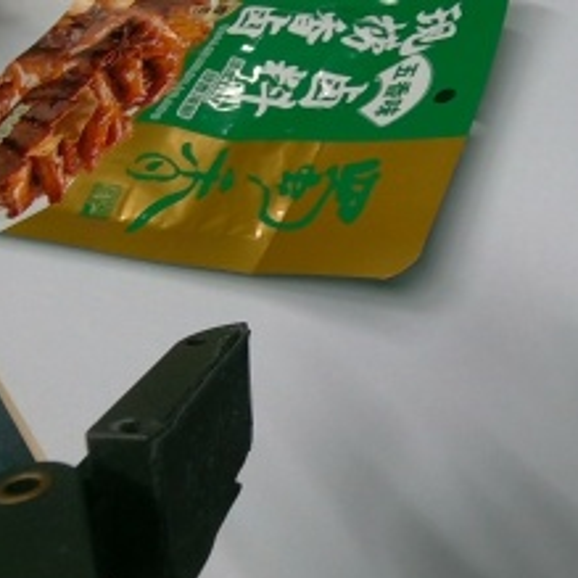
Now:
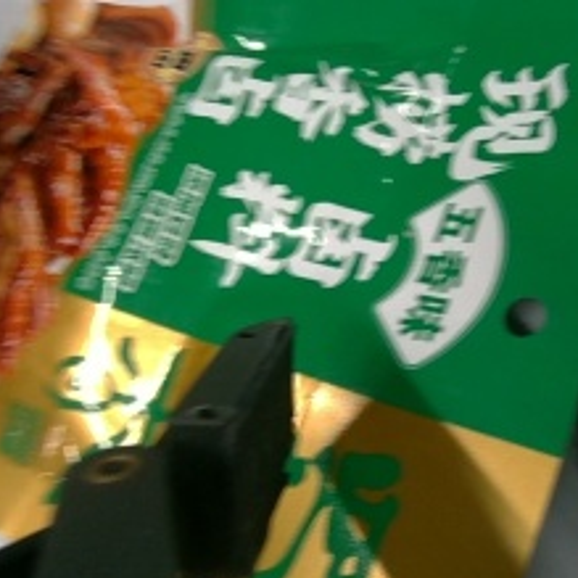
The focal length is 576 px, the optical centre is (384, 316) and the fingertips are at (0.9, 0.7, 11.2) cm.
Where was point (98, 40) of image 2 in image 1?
[146, 5]
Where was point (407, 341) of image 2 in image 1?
[380, 118]
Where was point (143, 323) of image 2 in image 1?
[198, 135]
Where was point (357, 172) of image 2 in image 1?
[343, 58]
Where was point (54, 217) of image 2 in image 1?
[125, 89]
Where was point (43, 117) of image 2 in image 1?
[109, 42]
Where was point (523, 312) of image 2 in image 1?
[444, 94]
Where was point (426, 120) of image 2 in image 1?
[383, 36]
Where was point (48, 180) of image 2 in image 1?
[120, 72]
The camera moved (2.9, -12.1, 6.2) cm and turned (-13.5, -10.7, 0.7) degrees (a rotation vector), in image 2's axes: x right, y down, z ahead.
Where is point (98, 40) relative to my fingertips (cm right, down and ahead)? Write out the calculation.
Same point in image 1: (146, 5)
Lens distortion: small
Corrected for the turn = (146, 5) rotated by (13.5, 10.7, -0.7) degrees = (230, -168)
Parallax in y = -168 - 40 = -208 px
Pixels from centre = -168 - 316 = -484 px
Depth = (focal length * move down - pixels from centre * move ahead) / parallax = (576 * (-12.1) - (-484) * 6.2) / (-208) = (-6969.6 - (-3000.8)) / (-208) = -3968.8 / (-208) = 19.1 cm
Right of the camera = (x - centre x) * depth / focal length = (98 - 384) * 19.1 / 576 = -9.5 cm
Down from the camera = (y - centre y) * depth / focal length = (40 - 316) * 19.1 / 576 = -9.2 cm
From the fingertips = (right, down, depth) - fingertips = (-9.5, -9.2, 19.1) - (0.9, 0.7, 11.2) = (-10.4, -9.9, 7.9) cm
If I closed now, would that point be between the fingertips? no
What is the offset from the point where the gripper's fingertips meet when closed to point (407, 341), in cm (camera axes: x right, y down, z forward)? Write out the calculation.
Same point in image 1: (380, 118)
Lens distortion: small
Corrected for the turn = (380, 118) rotated by (13.5, 10.7, -0.7) degrees = (492, -57)
Parallax in y = -57 - 341 = -398 px
Pixels from centre = -57 - 316 = -373 px
Depth = (focal length * move down - pixels from centre * move ahead) / parallax = (576 * (-12.1) - (-373) * 6.2) / (-398) = (-6969.6 - (-2312.6)) / (-398) = -4657 / (-398) = 11.7 cm
Right of the camera = (x - centre x) * depth / focal length = (407 - 384) * 11.7 / 576 = 0.5 cm
Down from the camera = (y - centre y) * depth / focal length = (341 - 316) * 11.7 / 576 = 0.5 cm
From the fingertips = (right, down, depth) - fingertips = (0.5, 0.5, 11.7) - (0.9, 0.7, 11.2) = (-0.4, -0.2, 0.5) cm
If I closed now, would that point be between the fingertips? yes
